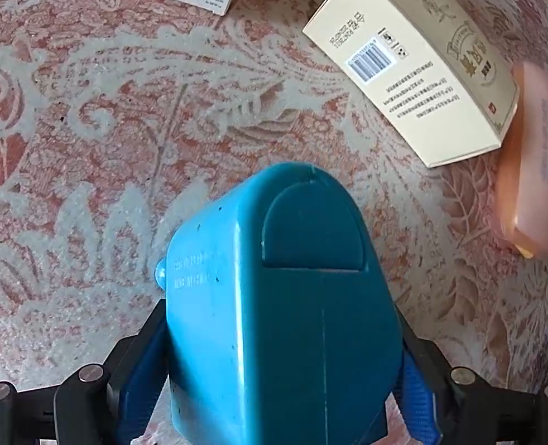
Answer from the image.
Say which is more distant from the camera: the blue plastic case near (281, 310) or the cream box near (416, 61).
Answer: The cream box
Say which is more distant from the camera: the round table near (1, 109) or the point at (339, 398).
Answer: The round table near (1, 109)
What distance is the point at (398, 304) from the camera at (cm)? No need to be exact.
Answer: 15 cm
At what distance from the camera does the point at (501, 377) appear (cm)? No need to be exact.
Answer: 17 cm
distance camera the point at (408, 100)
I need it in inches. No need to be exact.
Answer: 5 in
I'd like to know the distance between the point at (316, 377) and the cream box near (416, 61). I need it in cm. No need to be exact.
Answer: 12 cm
